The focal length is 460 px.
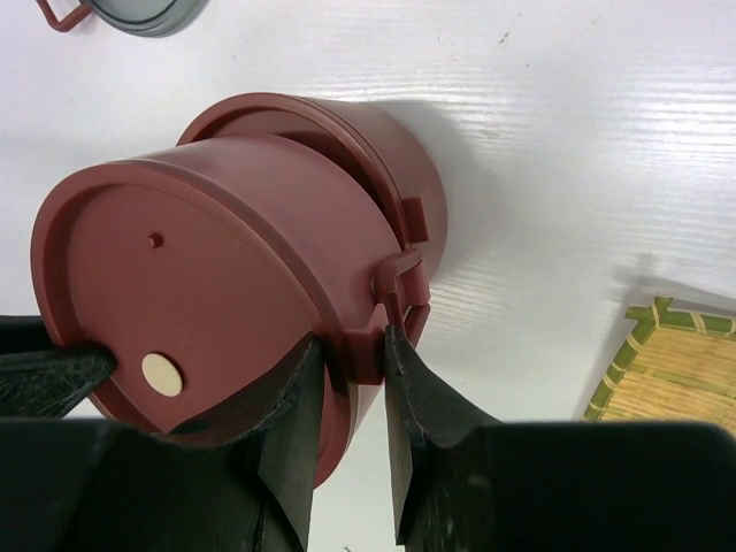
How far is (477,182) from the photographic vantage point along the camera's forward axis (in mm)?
273

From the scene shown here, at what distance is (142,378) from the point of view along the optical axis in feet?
0.669

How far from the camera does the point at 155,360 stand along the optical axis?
0.192 m

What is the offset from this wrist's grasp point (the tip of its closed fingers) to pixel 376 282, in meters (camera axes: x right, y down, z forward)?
(0.007, -0.018, 0.004)

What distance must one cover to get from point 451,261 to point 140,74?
285mm

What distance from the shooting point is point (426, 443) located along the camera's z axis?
6.0 cm

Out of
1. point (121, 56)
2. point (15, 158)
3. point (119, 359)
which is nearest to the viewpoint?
point (119, 359)

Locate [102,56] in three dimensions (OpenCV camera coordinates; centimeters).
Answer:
(-21.7, -18.1, 36.5)

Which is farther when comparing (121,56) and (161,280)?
(121,56)

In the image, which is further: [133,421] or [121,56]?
[121,56]

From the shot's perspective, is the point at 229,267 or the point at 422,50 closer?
the point at 229,267

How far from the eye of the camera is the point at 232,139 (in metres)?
0.168

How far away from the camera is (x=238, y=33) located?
30.9 cm

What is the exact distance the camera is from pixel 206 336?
175 mm

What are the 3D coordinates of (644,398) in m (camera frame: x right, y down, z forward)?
(0.160, 0.070, 0.263)

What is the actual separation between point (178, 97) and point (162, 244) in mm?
237

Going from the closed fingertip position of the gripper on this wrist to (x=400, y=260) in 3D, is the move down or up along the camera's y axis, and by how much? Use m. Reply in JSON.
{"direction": "up", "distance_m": 0.026}

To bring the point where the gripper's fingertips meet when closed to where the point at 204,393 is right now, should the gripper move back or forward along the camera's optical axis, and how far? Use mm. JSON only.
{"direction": "forward", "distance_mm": 43}

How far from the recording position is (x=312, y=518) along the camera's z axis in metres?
0.438

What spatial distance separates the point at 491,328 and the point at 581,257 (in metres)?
0.072

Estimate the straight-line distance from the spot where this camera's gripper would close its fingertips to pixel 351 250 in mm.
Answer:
29

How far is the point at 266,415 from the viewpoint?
79 mm

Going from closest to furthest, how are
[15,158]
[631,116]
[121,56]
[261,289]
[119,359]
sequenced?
[261,289] → [119,359] → [631,116] → [121,56] → [15,158]

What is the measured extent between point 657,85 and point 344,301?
0.198m

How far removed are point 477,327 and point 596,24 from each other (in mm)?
182

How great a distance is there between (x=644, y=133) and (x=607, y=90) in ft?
0.096

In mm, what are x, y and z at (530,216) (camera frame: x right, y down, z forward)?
(94, -37, 266)
